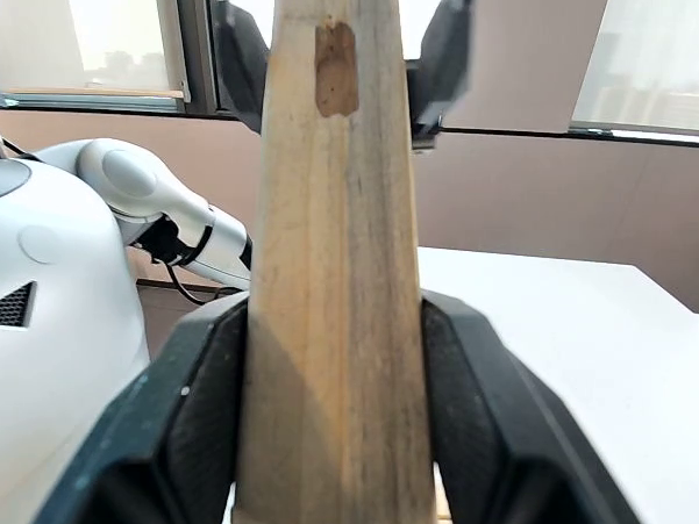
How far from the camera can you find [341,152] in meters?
0.095

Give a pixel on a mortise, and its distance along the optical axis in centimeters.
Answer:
(336, 66), 10.3 centimeters

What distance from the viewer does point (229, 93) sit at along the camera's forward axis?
140mm

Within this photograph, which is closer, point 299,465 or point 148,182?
point 299,465

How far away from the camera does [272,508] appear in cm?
6.8

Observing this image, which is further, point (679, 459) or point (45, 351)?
point (679, 459)

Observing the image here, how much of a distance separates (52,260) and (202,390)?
0.696 ft

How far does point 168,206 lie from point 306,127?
29.2 cm

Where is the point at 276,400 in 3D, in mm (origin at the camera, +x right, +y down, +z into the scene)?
(-16, 30, 75)

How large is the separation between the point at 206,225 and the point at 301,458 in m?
0.344

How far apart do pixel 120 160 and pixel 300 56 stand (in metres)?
0.274

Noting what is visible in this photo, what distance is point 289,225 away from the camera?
3.53 inches

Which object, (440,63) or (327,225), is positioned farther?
(440,63)

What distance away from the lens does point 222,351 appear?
71 mm

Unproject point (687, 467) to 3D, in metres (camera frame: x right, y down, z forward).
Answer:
(0.378, 0.229, 0.379)

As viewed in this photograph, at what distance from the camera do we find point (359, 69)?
10.3 cm

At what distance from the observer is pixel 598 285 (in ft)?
2.422

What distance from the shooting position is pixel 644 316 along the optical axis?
64.4cm
